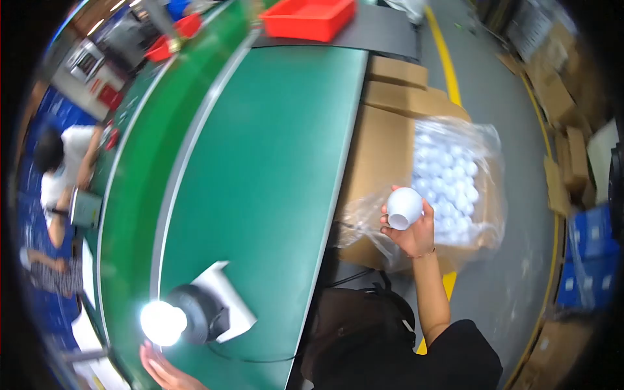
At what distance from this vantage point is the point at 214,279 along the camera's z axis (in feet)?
0.937

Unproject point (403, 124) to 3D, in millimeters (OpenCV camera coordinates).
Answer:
(335, -280, 713)

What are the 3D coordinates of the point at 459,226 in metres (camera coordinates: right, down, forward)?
(0.541, 0.125, 0.628)

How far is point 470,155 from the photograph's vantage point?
26.70 inches

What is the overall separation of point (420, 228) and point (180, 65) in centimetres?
102.8

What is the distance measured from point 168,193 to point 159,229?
0.089m

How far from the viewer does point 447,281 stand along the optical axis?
2.751 feet

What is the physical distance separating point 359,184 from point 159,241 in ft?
1.985

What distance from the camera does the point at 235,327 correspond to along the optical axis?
262mm

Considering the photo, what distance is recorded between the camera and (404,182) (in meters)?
0.653

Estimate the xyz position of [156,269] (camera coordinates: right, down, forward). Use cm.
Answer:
(-38.3, 17.6, 32.7)

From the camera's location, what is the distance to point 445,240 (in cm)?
61.3

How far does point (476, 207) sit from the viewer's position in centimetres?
63.0

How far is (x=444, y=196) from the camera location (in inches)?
26.93

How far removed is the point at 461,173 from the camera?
68.6 centimetres
